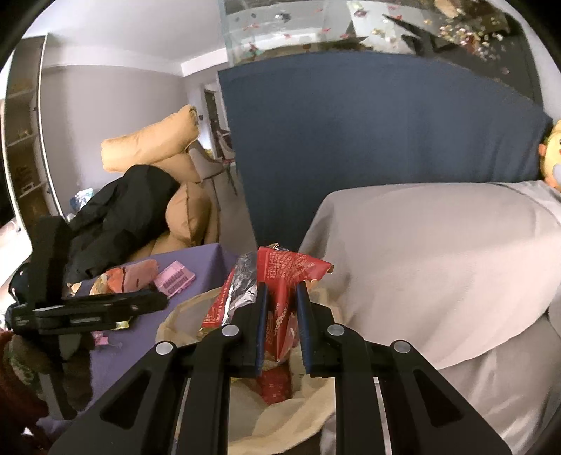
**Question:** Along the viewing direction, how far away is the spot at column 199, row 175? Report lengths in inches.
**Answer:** 41.0 inches

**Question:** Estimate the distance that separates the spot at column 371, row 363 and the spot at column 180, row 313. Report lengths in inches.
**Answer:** 11.1 inches

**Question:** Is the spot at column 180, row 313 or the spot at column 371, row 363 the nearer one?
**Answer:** the spot at column 371, row 363

